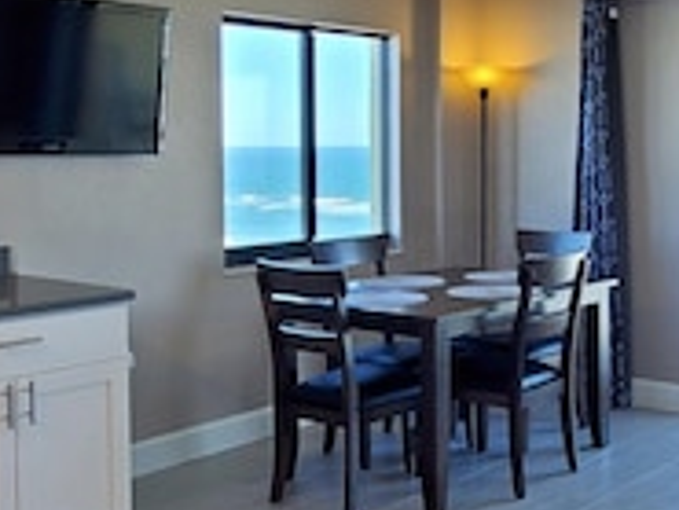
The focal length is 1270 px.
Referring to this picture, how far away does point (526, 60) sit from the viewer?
6.52 metres

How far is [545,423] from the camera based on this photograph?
5892 mm

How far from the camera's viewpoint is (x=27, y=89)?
4715 millimetres

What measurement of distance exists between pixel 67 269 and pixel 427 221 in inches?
81.6

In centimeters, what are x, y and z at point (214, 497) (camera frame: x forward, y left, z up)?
(483, 45, -91)

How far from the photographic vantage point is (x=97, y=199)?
5.10 metres

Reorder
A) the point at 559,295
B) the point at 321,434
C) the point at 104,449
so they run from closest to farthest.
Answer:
the point at 104,449
the point at 559,295
the point at 321,434

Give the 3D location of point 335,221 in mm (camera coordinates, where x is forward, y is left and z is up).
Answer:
(6167, -1, 153)

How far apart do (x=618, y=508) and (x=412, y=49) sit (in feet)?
9.27

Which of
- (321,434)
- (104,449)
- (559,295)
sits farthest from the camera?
(321,434)

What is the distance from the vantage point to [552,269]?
4.73m

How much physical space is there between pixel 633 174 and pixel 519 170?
67 cm

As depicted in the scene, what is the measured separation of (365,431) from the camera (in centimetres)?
529

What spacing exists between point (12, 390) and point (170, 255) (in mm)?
1639

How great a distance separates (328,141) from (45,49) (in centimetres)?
171

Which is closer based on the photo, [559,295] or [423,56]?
[559,295]

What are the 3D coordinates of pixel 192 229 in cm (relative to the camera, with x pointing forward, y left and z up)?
(545, 59, 10)

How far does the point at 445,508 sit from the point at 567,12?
293 centimetres

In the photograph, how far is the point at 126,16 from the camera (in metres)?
4.97

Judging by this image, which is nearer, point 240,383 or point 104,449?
point 104,449

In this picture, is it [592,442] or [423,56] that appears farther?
[423,56]

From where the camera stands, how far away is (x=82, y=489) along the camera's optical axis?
400cm

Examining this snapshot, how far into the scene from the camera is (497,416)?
593 centimetres
